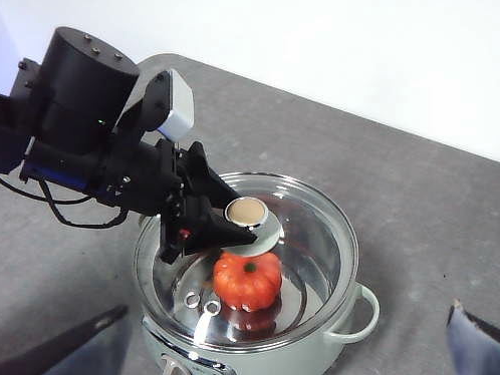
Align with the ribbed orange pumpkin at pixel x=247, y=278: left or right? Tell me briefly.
Confirmed: left.
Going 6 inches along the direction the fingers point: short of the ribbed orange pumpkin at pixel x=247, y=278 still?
Yes
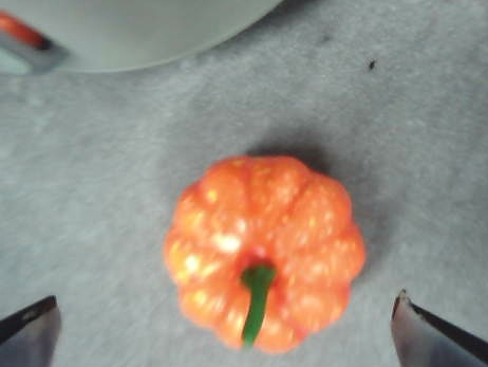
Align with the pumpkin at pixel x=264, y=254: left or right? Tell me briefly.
Confirmed: right.
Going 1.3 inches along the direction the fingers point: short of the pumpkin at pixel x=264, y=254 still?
Yes
